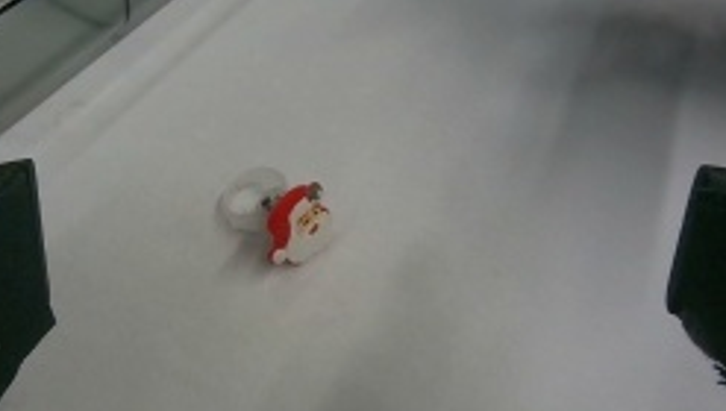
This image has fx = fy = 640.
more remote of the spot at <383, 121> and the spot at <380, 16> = spot at <380, 16>
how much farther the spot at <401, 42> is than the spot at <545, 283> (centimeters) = 5.3
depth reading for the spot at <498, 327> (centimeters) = 18.8
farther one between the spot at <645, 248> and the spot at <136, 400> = spot at <645, 248>
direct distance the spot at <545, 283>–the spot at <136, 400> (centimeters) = 12.2
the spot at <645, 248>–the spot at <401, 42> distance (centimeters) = 11.5
